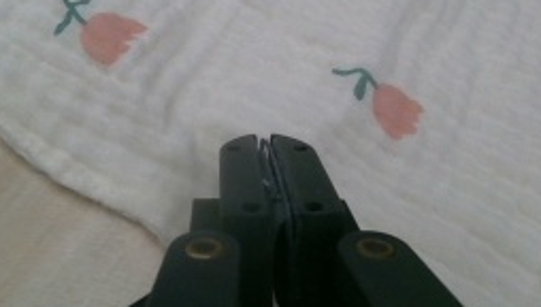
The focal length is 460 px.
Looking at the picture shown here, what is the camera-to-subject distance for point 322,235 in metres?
0.08

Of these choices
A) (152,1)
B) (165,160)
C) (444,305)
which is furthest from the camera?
(152,1)

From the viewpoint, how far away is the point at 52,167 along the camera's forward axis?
0.363ft

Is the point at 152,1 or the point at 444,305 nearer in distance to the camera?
the point at 444,305

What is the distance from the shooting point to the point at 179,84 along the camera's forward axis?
129 millimetres

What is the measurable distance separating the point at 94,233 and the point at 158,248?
0.02 m

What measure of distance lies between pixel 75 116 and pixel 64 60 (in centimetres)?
1.8

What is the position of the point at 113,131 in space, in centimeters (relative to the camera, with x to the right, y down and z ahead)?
(-4.1, -0.6, 11.8)

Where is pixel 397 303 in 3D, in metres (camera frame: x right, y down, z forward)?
(0.015, 0.018, 0.059)

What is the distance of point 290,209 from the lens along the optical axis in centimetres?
8.0

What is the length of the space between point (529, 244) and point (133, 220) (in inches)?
3.72

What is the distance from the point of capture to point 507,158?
14.2 centimetres

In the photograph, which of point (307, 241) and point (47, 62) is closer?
point (307, 241)

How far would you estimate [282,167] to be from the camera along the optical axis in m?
0.09

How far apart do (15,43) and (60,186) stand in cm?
4.6

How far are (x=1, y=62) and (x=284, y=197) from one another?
3.54 inches

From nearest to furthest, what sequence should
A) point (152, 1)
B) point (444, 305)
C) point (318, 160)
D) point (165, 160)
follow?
point (444, 305)
point (318, 160)
point (165, 160)
point (152, 1)

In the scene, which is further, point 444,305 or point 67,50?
point 67,50

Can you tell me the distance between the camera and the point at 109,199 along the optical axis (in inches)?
4.34

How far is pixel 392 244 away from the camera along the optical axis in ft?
0.23

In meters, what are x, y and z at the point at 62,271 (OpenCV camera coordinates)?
(-0.048, 0.027, 0.102)

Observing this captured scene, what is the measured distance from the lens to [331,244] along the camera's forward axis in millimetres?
77
